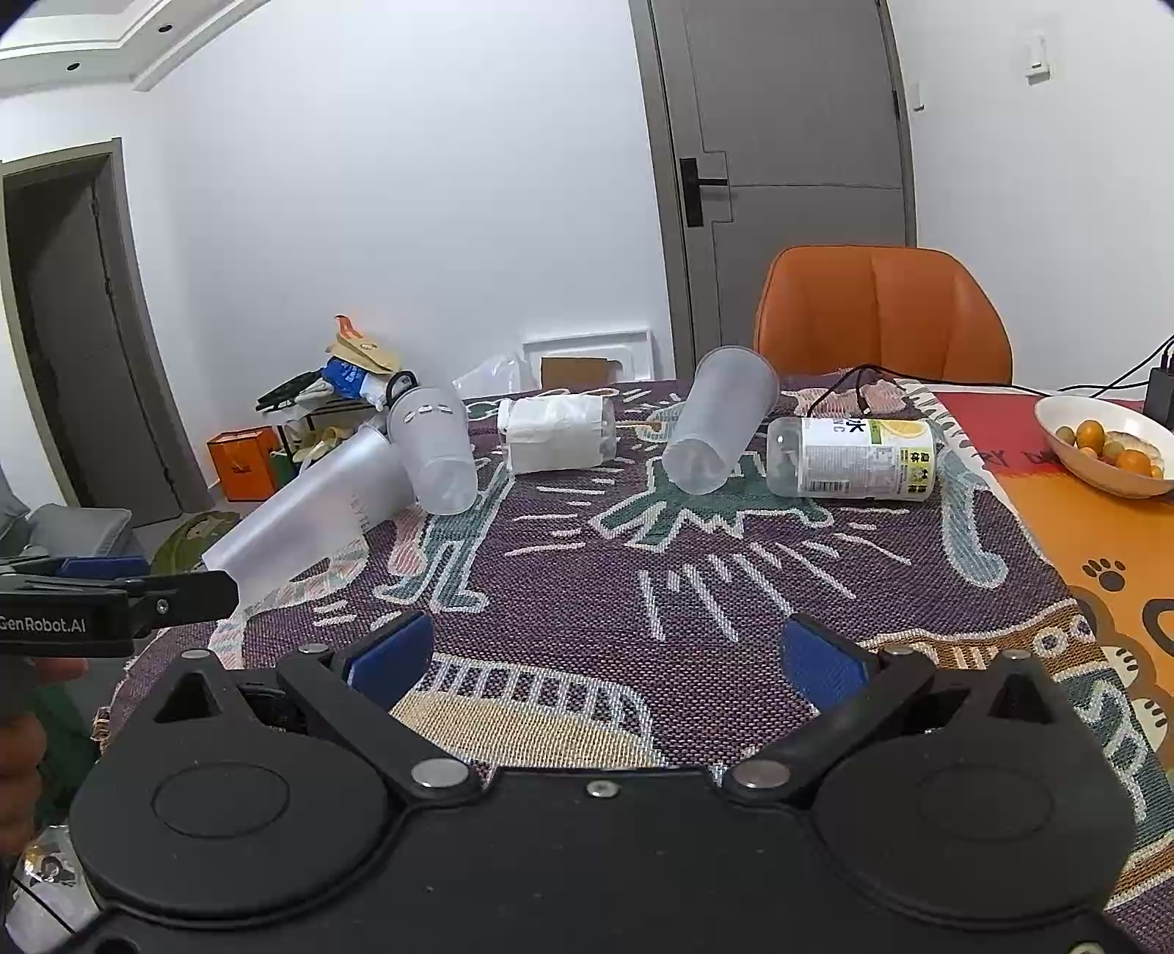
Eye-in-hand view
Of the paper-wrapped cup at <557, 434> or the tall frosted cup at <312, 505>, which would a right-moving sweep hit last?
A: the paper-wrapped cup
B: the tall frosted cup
A
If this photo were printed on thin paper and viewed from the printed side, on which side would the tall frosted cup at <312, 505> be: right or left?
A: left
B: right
A
